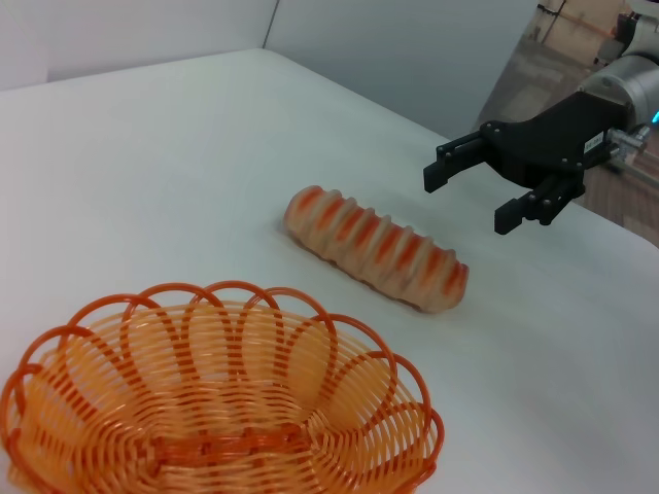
Find the distance between the bread near (376,248) and the camera.
~43.6 centimetres
Find the distance between the basket near (409,415) and the camera.
~30.9 centimetres
Please give distance of the basket near (409,415) from the bread near (376,248).
~15.1 centimetres
What's the physical length of the bread near (376,248)?
~13.8 centimetres
